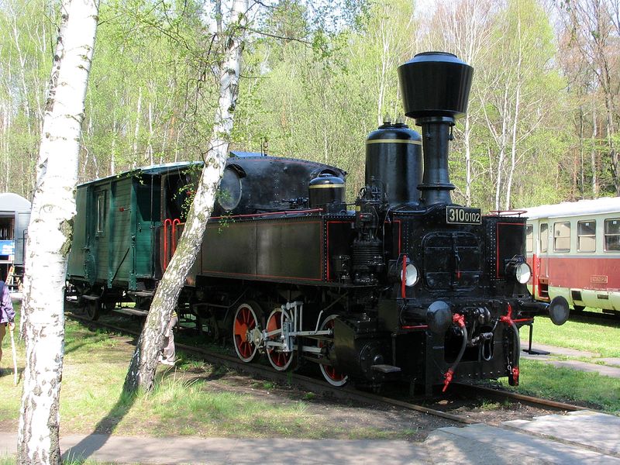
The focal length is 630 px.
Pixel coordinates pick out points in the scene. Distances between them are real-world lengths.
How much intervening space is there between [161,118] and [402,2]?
1935 centimetres

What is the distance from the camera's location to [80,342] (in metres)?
11.3

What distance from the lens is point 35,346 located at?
3.97 metres

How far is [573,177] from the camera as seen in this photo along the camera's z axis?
33.1m

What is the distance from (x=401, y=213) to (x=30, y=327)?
3.80 m

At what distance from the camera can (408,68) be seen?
7.02m

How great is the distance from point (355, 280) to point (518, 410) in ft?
7.03

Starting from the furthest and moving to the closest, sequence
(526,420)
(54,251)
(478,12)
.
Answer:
(478,12) → (526,420) → (54,251)

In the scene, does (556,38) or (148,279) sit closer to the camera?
(148,279)

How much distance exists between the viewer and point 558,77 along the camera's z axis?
2606 cm

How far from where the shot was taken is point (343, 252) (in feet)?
22.1

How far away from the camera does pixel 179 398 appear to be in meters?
6.45

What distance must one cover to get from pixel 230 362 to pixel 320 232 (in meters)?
3.32

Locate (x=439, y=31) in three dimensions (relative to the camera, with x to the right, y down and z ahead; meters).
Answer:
(5.19, -8.03, 25.16)

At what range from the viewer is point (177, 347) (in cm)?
1051

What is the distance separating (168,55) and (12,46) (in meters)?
25.9

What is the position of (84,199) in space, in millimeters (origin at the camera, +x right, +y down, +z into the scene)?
(-4995, -728, 13922)

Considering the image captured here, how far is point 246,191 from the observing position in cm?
882

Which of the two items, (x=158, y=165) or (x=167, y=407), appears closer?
(x=167, y=407)

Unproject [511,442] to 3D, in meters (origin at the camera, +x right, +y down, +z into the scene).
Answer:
(1.58, 1.66, 4.96)

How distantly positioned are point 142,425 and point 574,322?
39.9 ft

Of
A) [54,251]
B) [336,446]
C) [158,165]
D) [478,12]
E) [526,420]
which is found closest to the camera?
[54,251]

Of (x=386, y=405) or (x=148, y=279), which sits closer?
(x=386, y=405)
